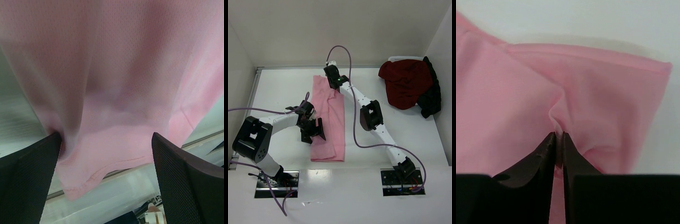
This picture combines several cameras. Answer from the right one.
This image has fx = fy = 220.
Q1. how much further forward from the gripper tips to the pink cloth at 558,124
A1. 0.015 meters forward.

